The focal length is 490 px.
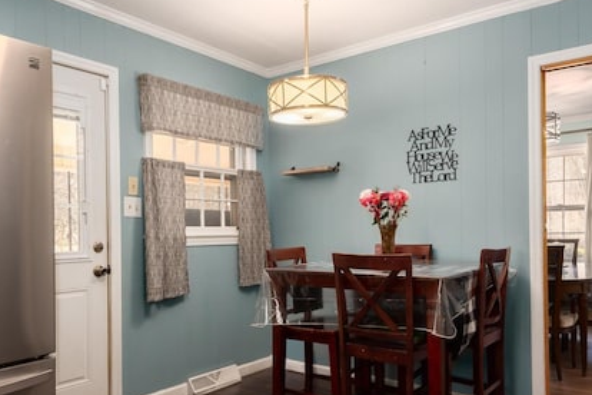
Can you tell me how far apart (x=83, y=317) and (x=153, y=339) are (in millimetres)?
547

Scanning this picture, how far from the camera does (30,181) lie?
1.72 metres

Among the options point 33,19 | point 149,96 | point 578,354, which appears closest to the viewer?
point 33,19

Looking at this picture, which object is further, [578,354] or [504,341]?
[578,354]

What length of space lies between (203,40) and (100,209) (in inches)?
60.1

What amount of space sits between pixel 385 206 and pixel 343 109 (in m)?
0.65

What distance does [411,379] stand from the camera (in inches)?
89.1

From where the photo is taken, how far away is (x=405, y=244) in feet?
11.8

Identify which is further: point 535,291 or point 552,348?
point 552,348

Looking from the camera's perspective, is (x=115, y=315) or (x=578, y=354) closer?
(x=115, y=315)

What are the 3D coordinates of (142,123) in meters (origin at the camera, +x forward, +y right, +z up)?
(3.36, -1.05, 0.49)

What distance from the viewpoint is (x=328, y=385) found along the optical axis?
12.0 ft

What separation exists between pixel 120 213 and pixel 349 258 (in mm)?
1612

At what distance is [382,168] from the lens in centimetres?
377

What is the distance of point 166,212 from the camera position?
3382 mm

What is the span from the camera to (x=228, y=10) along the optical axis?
3274mm

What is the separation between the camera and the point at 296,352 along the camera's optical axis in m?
4.15

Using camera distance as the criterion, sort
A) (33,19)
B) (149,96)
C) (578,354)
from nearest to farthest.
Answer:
(33,19) < (149,96) < (578,354)

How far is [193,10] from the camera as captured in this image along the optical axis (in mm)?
3267

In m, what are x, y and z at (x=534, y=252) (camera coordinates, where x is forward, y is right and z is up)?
(3.05, 1.48, -0.35)

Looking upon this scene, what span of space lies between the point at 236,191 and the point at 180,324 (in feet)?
3.88

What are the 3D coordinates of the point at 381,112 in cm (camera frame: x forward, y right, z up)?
(379, 65, 64)

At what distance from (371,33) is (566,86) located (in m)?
2.48
